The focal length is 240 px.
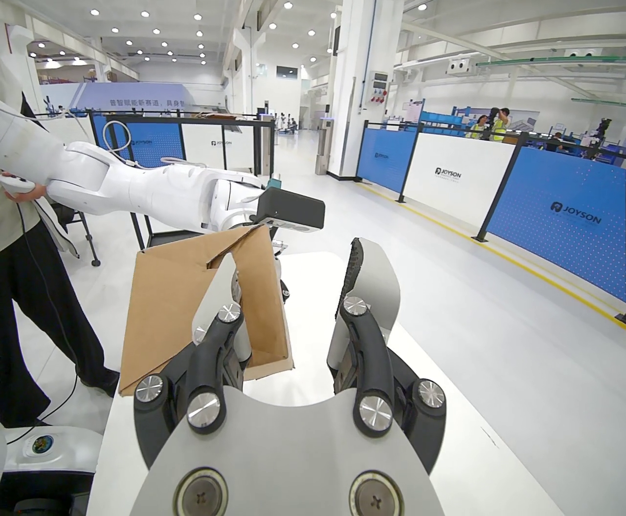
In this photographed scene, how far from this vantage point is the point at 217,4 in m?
4.155

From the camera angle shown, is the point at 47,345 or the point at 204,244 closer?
the point at 204,244

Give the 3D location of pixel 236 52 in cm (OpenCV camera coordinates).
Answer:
(-117.7, -436.1, 475.0)

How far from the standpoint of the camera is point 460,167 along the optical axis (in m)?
2.684

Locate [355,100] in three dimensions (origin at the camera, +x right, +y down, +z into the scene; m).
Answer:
(1.042, -2.621, 3.751)

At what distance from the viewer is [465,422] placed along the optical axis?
0.365 m

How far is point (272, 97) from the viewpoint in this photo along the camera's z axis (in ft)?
16.359

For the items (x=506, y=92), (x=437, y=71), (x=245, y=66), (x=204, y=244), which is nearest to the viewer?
(x=204, y=244)

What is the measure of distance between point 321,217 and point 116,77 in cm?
704.6

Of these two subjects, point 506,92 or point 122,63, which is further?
point 122,63

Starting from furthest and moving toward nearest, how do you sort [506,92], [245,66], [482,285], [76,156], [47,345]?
[245,66], [506,92], [482,285], [47,345], [76,156]

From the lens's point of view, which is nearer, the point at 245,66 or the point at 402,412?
the point at 402,412

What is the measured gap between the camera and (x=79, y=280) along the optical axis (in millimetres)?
1665

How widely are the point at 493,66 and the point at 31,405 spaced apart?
19.716 feet

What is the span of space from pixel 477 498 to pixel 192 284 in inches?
18.23

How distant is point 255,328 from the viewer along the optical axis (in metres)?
0.126

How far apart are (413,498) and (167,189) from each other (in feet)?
1.444

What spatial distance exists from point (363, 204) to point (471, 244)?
1.482 m

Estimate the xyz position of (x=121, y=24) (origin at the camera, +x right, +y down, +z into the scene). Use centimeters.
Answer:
(-345.7, -478.8, 436.7)

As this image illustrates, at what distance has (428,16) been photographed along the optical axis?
3.577 m

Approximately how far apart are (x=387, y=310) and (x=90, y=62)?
7326mm

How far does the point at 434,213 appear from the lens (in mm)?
3224

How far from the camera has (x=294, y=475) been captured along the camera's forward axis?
0.050 m
